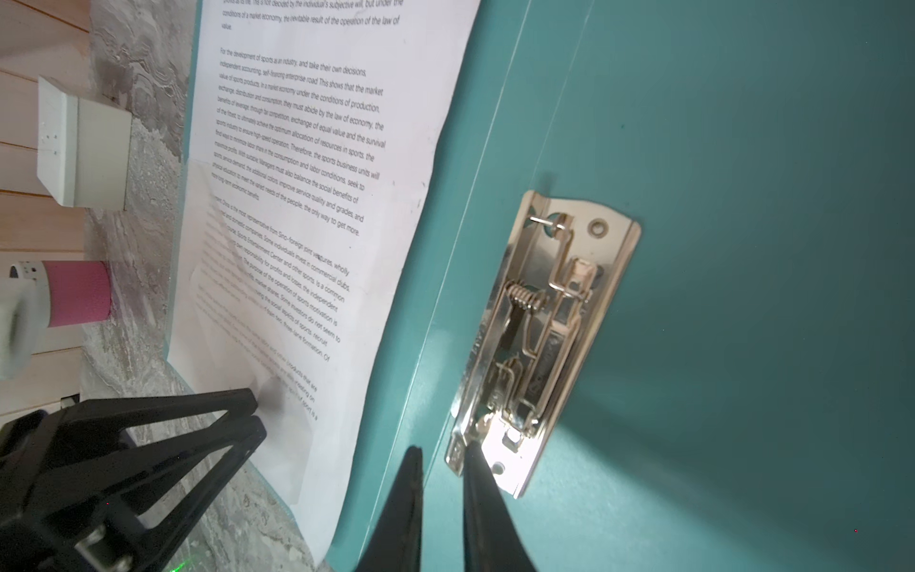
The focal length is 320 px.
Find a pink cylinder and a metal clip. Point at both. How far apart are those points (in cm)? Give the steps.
Pink cylinder: at (77, 279), depth ≈ 31.7 cm
Metal clip: at (573, 241), depth ≈ 10.1 cm
Gap in the image plane ≈ 39.9 cm
Depth gap = 31.7 - 10.1 = 21.6 cm
Distance = √(gap in the image plane² + depth gap²) = √(39.9² + 21.6²) = 45.4 cm
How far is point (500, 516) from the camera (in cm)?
6.7
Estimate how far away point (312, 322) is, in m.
0.170
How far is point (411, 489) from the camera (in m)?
0.074
